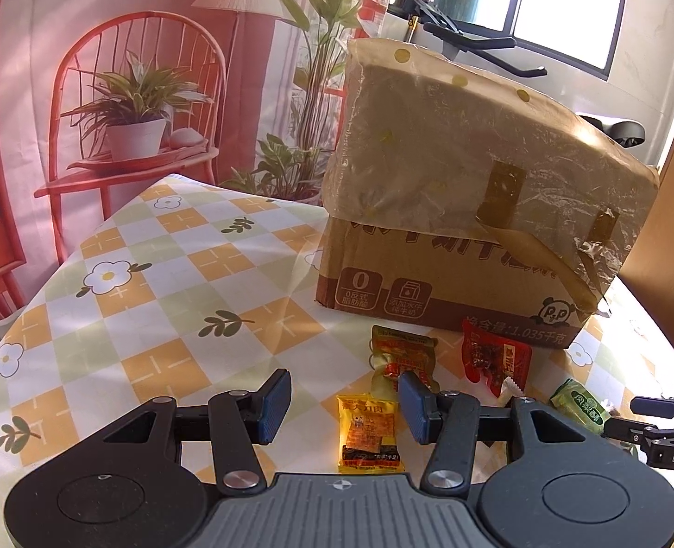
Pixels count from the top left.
Q: Can you tell how far the spot at (555, 118) is from the camera, in centimetres? Answer in JSON.
A: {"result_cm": 19.8}
Q: Could you estimate how far the spot at (535, 264) is from the camera, in centimetres? Answer in JSON.
A: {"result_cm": 22.5}
Q: Distance of the spot at (426, 69) from camera < 10 cm? Answer in JSON.
A: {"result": false}
Q: Need depth of the spot at (406, 206) from the camera. Report lengths in centimetres. Answer in JSON.
A: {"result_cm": 25.2}
Q: Find the depth of the spot at (444, 35). Report lengths in centimetres. Answer in JSON.
A: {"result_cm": 82.1}
Q: What's the as-the-crow-flies distance from the spot at (373, 125) to the spot at (426, 69), in centimetres? Answer in JSON.
A: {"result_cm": 5.5}
